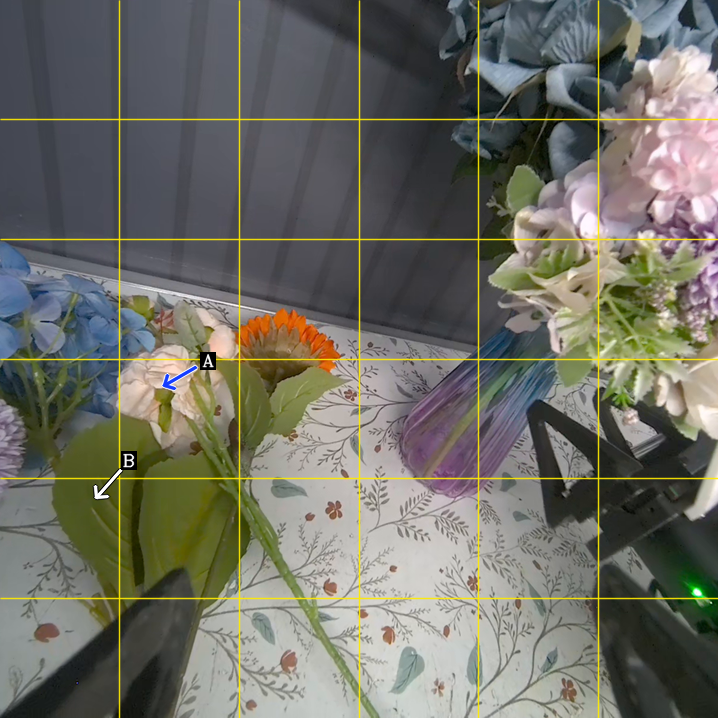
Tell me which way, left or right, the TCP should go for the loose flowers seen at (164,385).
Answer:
Left
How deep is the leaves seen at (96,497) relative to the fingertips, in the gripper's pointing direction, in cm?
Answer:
Approximately 12.6 centimeters
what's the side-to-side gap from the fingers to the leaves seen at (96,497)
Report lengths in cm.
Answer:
17.9 centimeters left
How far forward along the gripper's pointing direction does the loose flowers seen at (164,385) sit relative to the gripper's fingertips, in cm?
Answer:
Approximately 20.2 centimeters
